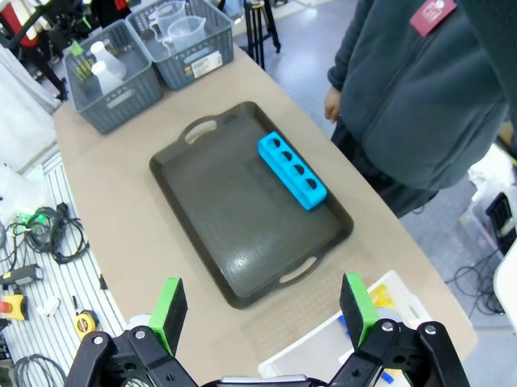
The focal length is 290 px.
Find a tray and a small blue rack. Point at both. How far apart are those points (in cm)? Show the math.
Tray: at (252, 234), depth: about 58.1 cm
Small blue rack: at (277, 153), depth: about 57.7 cm
Offset in the image plane: about 16.8 cm
Depth offset = 58.1 - 57.7 = 0.4 cm
Straight-line distance = sqrt(offset in the image plane^2 + depth offset^2) = sqrt(16.8^2 + 0.4^2) = 16.8 cm
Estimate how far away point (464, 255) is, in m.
1.37
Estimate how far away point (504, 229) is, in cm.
119.3
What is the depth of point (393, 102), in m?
0.48
